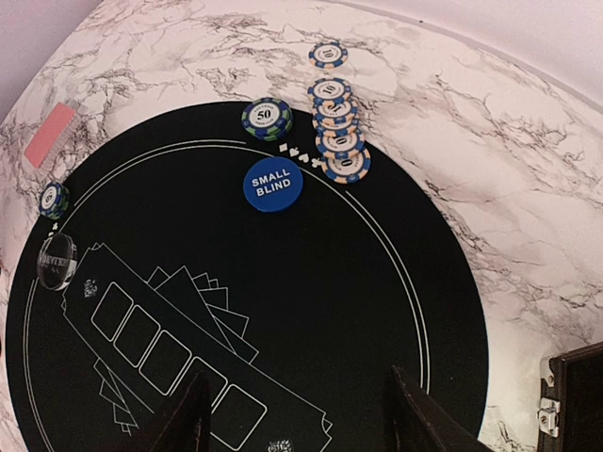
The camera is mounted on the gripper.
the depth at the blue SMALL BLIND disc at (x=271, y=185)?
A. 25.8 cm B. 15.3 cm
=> A
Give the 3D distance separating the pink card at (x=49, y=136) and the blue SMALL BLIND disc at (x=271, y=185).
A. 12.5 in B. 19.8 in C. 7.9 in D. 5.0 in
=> A
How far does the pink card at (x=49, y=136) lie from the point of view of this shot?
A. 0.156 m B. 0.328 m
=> B
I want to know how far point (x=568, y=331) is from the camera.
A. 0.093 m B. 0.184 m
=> B
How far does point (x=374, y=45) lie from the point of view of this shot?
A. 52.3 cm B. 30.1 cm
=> B
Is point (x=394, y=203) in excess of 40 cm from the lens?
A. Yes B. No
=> B
